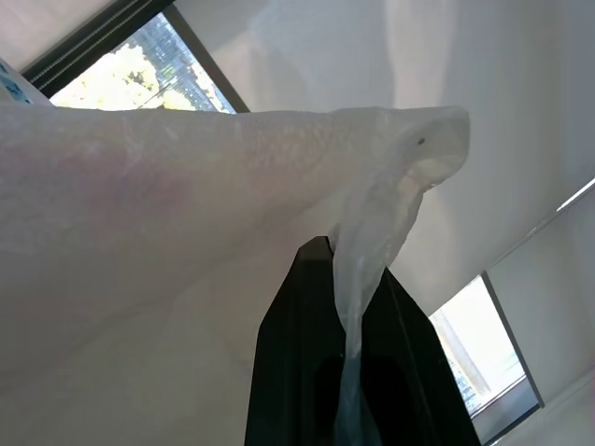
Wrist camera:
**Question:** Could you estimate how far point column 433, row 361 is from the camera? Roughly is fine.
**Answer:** About 6 cm

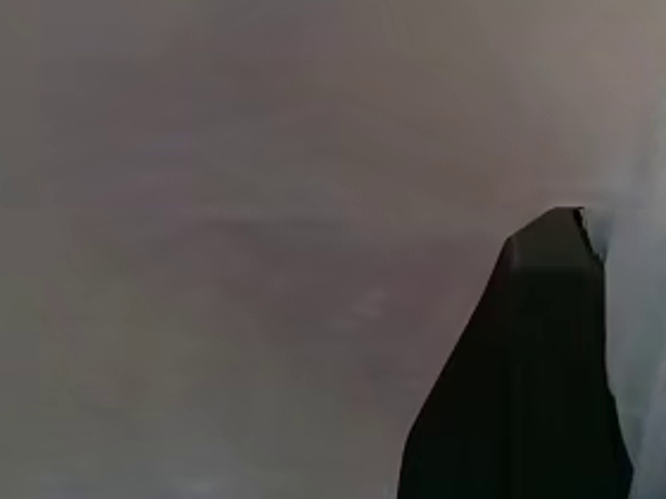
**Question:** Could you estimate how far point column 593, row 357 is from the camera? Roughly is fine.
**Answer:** About 7 cm

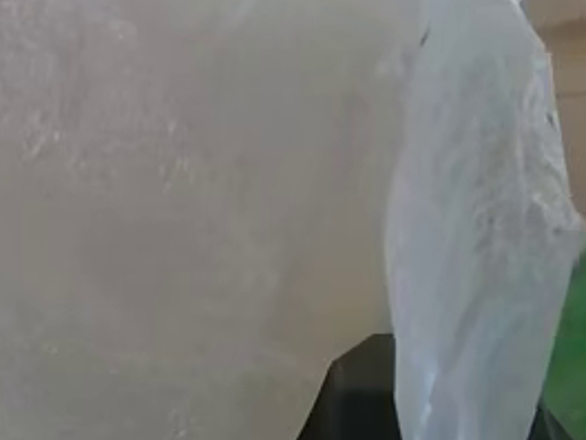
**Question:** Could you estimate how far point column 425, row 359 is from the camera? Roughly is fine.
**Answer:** About 7 cm

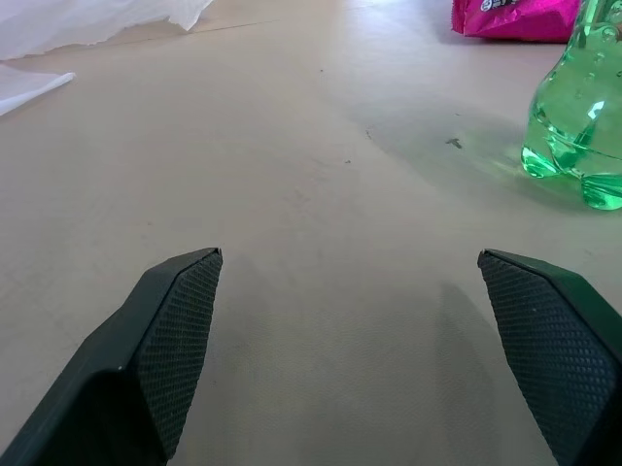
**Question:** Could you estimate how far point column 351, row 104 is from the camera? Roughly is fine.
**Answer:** About 21 cm

